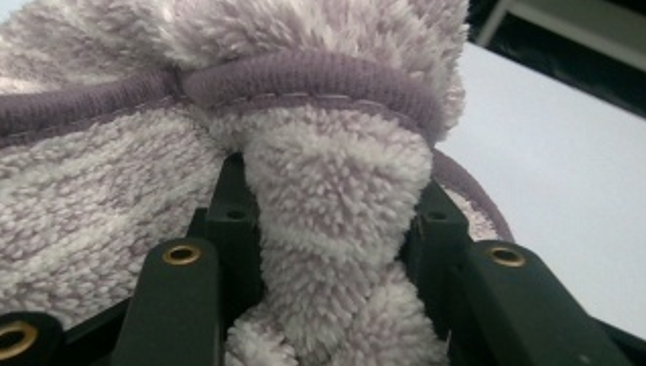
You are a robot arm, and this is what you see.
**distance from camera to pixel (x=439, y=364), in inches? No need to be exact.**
3 inches, roughly.

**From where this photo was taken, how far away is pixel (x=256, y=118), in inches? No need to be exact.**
It's 3 inches away.

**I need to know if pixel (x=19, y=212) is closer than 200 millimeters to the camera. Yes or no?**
yes

